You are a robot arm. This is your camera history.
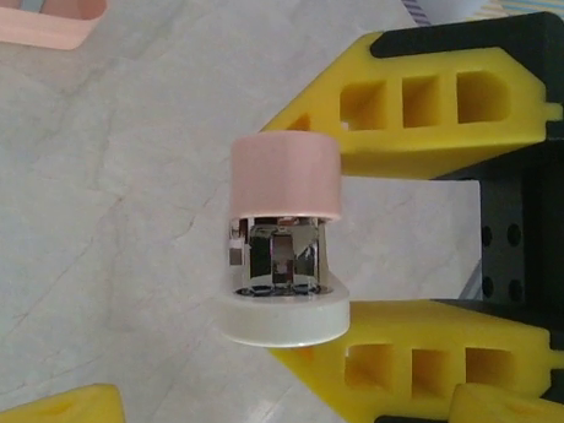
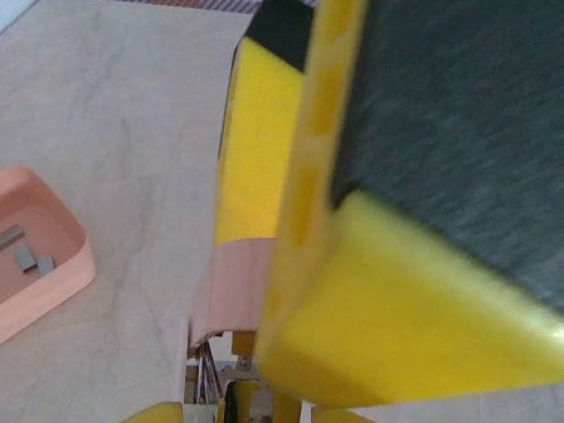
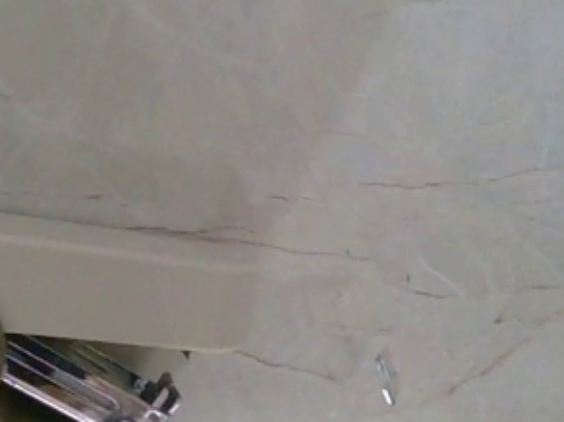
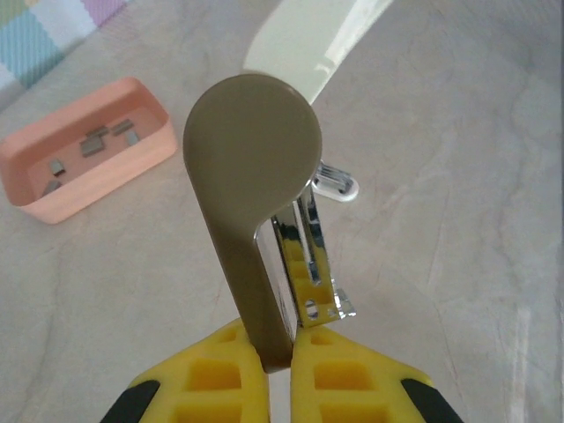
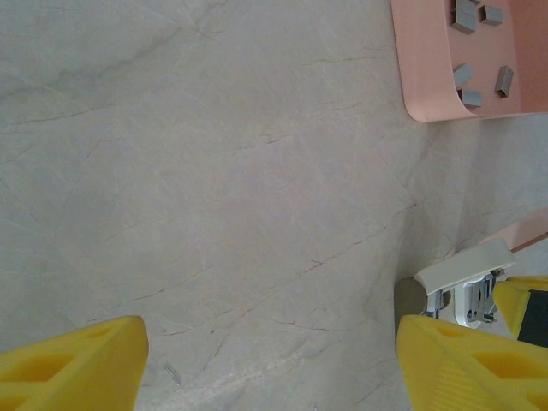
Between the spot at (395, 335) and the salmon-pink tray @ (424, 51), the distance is eight inches.
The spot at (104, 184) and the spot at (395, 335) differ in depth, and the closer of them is the spot at (104, 184).
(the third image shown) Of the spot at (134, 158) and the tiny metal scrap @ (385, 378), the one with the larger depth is the tiny metal scrap @ (385, 378).
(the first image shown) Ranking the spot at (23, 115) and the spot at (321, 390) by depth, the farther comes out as the spot at (23, 115).
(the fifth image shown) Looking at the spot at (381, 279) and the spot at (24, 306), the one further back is the spot at (381, 279).
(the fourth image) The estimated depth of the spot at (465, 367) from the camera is nine inches.
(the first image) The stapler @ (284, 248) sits four inches from the camera.
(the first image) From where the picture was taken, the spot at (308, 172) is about three inches away.
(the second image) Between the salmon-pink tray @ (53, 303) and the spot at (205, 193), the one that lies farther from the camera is the spot at (205, 193).
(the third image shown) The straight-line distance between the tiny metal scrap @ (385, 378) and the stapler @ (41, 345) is three inches.
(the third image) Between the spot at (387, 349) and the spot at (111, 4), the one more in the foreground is the spot at (111, 4).
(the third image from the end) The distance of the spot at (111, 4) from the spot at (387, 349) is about three inches.
